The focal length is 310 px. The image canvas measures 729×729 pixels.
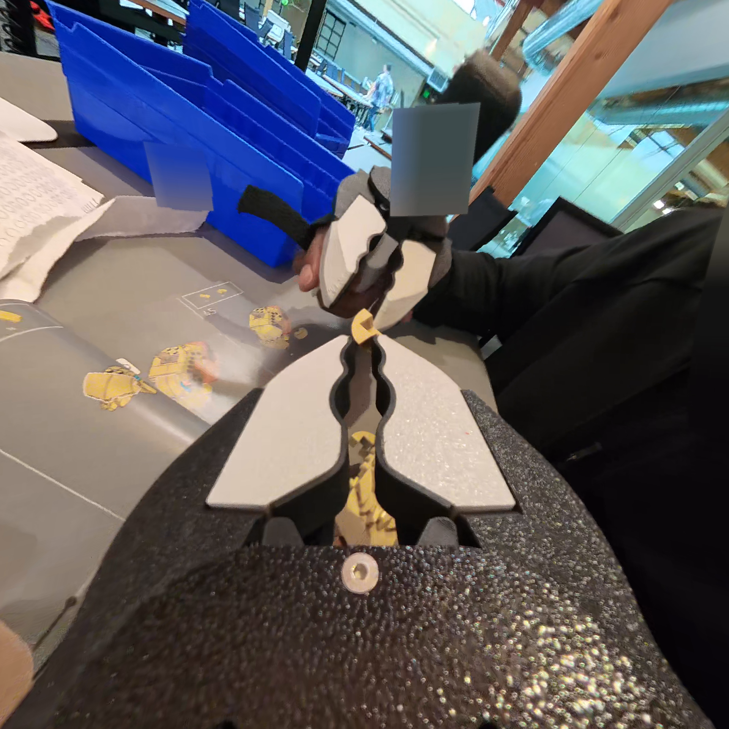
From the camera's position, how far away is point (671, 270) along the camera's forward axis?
0.299 metres

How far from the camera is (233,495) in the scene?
6.4cm

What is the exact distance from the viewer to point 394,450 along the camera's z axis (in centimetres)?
7.4

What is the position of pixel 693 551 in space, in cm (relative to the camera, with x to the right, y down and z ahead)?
(23.7, 13.5, 22.0)

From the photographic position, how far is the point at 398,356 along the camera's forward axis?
0.110 metres

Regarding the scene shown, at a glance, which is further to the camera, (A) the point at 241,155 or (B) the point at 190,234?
(B) the point at 190,234

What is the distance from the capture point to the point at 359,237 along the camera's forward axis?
188mm

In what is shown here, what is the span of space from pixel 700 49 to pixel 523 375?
423.9cm

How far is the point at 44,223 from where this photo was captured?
0.207 meters

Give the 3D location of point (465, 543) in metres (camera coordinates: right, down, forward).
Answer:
(0.020, 0.035, 0.060)

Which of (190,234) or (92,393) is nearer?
(92,393)

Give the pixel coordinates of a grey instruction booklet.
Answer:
(98, 343)

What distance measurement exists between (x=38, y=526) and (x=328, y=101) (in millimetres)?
876

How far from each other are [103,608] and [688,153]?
13.037 feet

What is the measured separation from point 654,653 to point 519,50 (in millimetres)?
7215

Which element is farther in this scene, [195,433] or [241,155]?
[241,155]

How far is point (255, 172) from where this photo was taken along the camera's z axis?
0.298 metres

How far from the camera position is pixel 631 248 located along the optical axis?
13.40 inches
